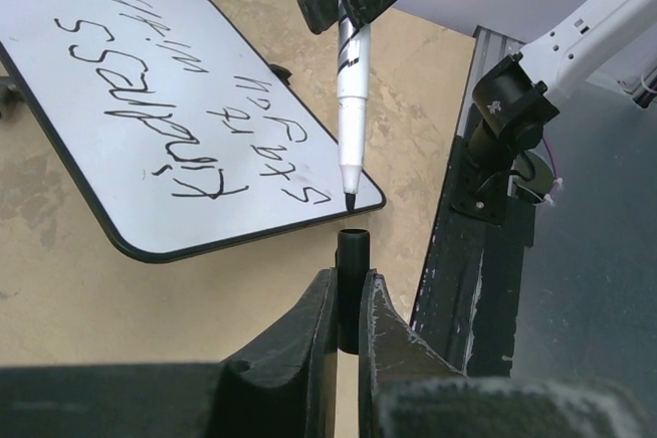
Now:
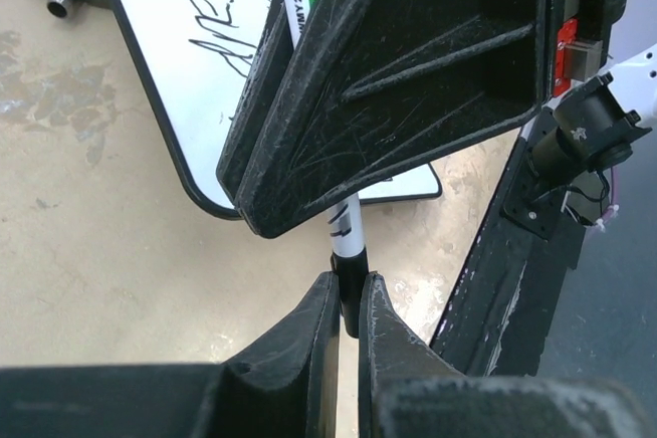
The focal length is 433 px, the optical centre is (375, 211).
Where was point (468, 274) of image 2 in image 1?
[429, 273]
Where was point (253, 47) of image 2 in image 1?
[172, 107]
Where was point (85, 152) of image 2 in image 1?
[39, 237]
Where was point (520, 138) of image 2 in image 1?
[457, 136]
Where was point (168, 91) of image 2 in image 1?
[87, 161]
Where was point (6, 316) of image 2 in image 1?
out of view
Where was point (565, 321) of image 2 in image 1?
[532, 298]
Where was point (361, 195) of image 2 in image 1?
[298, 219]
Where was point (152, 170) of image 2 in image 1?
[106, 240]
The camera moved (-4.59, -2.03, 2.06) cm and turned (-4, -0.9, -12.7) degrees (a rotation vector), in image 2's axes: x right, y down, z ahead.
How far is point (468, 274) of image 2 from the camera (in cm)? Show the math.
Same point in image 1: (429, 273)
Lens distortion: small
Corrected for the turn = (429, 273) rotated by (4, 0.9, 12.7) degrees = (424, 254)
Disparity in x = 424 - 468 = -44 px
Pixels from centre = 424 - 375 = 49 px
Depth = (focal length * move right - pixels from centre * move ahead) / disparity = (433 * (-4.59) - 49 * 2.06) / (-44) = (-1987.47 - 100.94) / (-44) = -2088.41 / (-44) = 47.5 cm
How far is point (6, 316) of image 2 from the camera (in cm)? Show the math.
Same point in image 1: out of view, so can't triangulate
Depth ~ 33.5 cm
